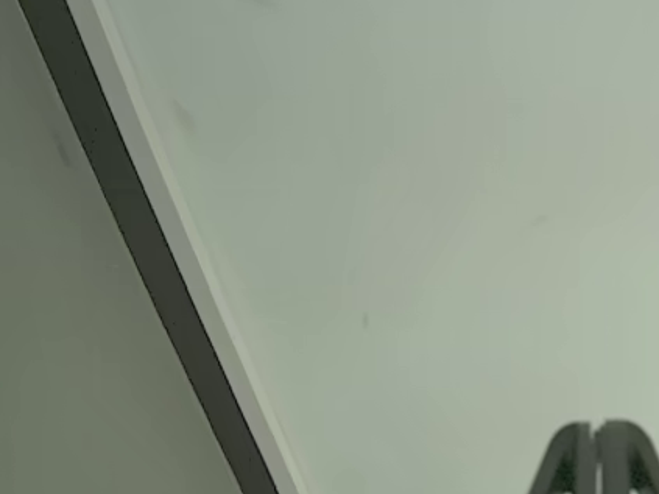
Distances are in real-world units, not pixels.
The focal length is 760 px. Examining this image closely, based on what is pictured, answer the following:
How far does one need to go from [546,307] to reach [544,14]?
0.241 meters

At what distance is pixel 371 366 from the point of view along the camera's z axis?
0.752 meters

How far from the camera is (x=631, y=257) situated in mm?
618

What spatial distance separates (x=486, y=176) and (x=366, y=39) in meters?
0.138

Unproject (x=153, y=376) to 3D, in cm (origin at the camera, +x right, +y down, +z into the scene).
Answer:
(-16.1, 12.5, 79.0)

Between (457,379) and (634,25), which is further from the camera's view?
(457,379)

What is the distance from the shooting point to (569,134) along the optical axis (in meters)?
0.607

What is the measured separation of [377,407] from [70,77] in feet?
1.254

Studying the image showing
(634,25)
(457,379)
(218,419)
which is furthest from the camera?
(218,419)

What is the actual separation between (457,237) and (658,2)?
249 millimetres

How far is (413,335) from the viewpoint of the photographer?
0.723 metres

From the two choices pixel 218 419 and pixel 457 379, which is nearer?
pixel 457 379

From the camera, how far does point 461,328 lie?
70.2 centimetres

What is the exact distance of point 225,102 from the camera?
71.2 cm

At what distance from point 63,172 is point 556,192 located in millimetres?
415

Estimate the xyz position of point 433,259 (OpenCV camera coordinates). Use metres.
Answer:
(0.090, 0.009, 0.688)

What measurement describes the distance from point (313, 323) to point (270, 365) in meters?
0.071

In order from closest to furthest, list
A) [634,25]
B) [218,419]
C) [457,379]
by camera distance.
[634,25] < [457,379] < [218,419]

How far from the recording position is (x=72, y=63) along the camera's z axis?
0.742 meters

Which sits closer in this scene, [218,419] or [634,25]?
[634,25]

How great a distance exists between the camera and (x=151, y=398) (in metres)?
0.784

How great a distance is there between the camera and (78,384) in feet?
2.335

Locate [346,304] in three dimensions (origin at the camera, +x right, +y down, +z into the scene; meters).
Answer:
(0.016, 0.053, 0.737)
